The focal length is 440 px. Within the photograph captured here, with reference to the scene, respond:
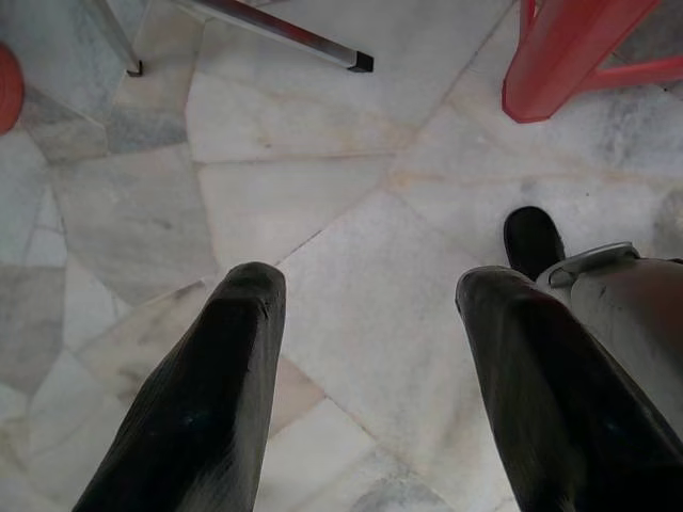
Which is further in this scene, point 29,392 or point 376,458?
point 29,392

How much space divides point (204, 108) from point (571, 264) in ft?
1.959

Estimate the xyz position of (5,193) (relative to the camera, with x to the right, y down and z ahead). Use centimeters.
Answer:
(-67.7, -12.8, 85.9)

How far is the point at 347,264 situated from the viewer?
2.249ft

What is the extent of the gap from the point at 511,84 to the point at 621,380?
57.5cm

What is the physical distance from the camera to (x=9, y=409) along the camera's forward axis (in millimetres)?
924

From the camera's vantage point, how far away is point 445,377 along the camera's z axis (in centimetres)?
66.2

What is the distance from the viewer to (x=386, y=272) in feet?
2.203

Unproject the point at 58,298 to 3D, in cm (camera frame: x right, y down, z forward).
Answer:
(-56.7, 7.9, 85.1)

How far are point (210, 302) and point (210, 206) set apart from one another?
695mm

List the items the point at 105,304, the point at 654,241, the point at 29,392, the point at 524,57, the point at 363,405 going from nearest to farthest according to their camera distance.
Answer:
the point at 524,57, the point at 654,241, the point at 363,405, the point at 105,304, the point at 29,392

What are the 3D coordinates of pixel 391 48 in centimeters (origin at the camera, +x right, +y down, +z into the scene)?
(6.5, -30.8, 64.0)

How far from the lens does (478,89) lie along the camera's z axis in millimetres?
619

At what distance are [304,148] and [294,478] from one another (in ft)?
1.818

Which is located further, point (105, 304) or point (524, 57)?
point (105, 304)

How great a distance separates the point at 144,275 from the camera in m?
0.785

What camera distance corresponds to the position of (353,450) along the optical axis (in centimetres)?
71.3

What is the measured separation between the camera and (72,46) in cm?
78.1

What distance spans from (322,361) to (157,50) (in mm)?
590

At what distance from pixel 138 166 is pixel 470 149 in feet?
1.842

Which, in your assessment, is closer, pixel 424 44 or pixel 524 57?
pixel 524 57

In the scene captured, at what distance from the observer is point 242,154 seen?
710 millimetres

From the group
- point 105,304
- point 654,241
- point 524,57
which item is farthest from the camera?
point 105,304
